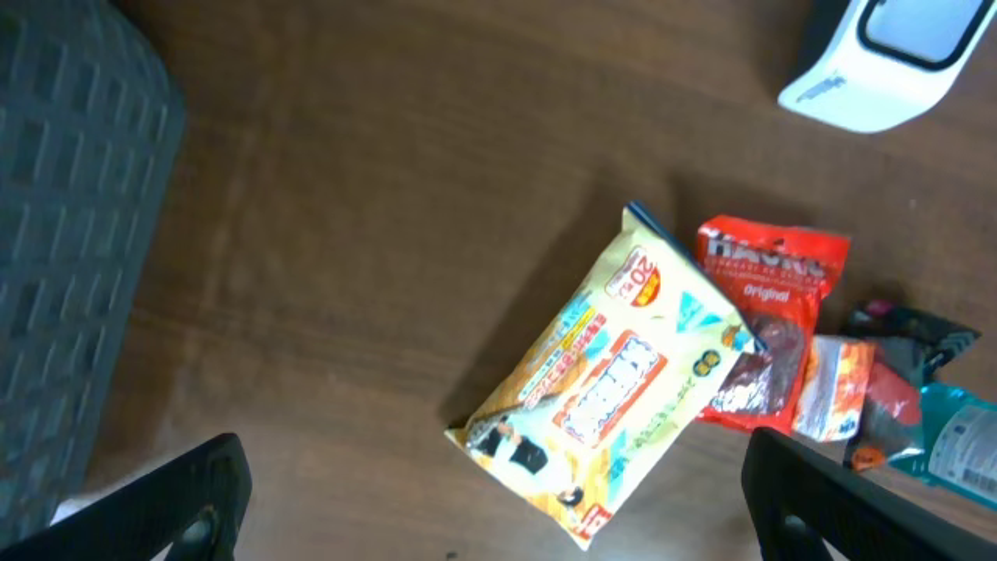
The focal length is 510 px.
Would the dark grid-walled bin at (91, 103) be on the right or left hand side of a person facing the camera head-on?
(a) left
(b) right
(b) right

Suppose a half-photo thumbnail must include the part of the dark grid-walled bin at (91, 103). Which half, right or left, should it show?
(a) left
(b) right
(a) left

